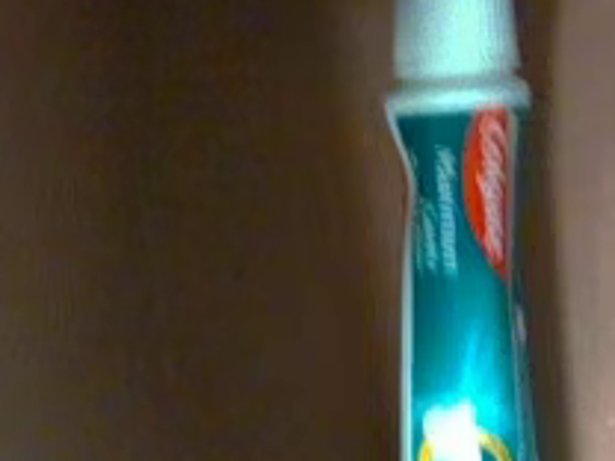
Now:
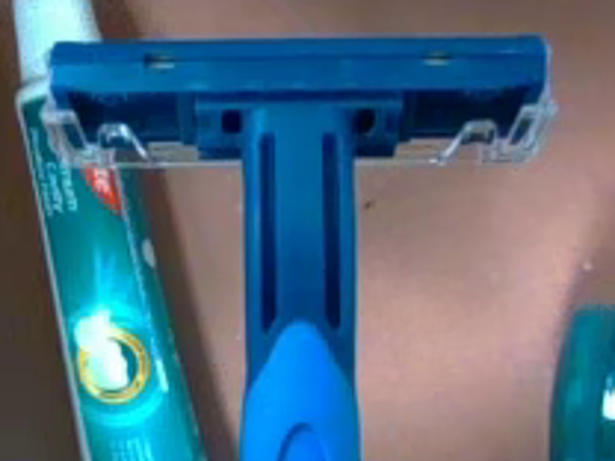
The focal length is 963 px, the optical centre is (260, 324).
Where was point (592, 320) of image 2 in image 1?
out of view
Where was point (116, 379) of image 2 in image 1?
out of view
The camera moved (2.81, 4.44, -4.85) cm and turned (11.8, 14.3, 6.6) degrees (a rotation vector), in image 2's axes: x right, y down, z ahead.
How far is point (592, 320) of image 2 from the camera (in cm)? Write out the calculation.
In image 1: out of view, so can't triangulate
Depth ~ 22.0 cm
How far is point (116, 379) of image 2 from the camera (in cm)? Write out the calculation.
In image 1: out of view, so can't triangulate
Depth ~ 19.7 cm
